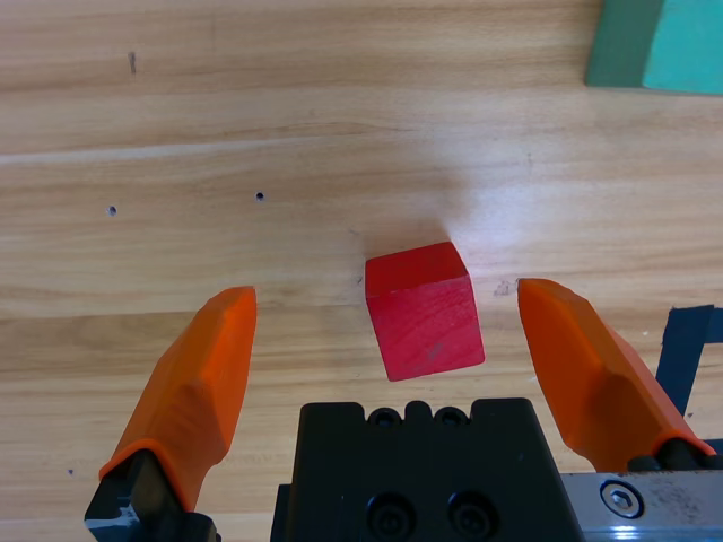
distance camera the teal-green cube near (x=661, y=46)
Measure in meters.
0.132 m
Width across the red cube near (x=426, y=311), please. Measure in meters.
0.039 m
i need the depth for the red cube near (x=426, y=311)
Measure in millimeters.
167 mm
